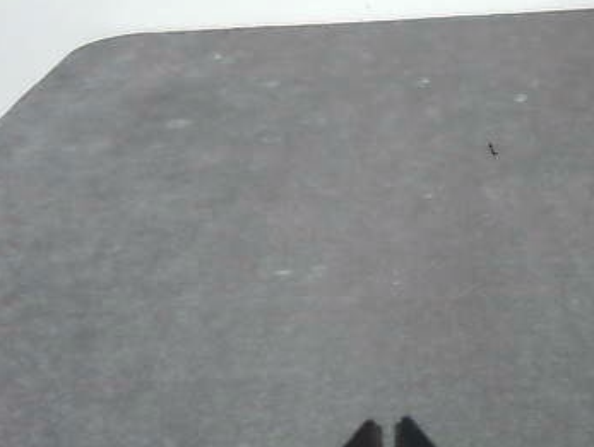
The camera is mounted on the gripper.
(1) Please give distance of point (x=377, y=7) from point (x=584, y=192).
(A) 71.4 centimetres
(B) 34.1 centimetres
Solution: (B) 34.1 centimetres
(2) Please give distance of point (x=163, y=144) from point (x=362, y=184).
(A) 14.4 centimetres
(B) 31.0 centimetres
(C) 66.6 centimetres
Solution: (A) 14.4 centimetres
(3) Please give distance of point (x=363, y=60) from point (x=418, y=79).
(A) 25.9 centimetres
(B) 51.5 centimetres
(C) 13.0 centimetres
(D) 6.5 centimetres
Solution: (D) 6.5 centimetres
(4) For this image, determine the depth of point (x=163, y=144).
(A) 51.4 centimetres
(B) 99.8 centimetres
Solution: (A) 51.4 centimetres
